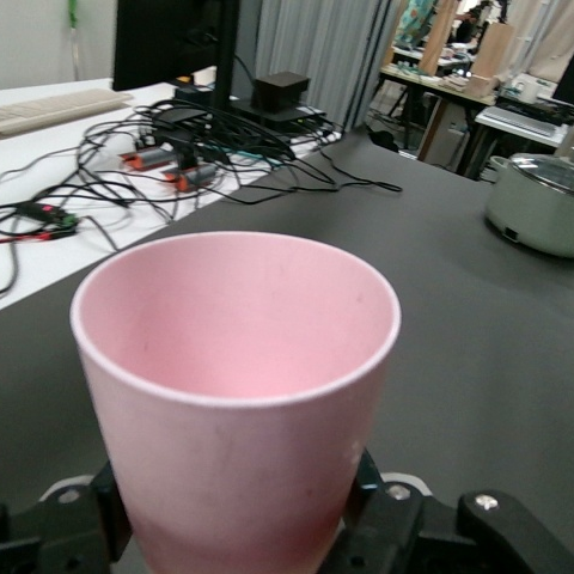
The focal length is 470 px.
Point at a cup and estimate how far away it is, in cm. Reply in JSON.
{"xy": [236, 383], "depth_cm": 15.0}
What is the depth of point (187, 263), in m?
0.129
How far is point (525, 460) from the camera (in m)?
0.486
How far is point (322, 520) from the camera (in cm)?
10.4
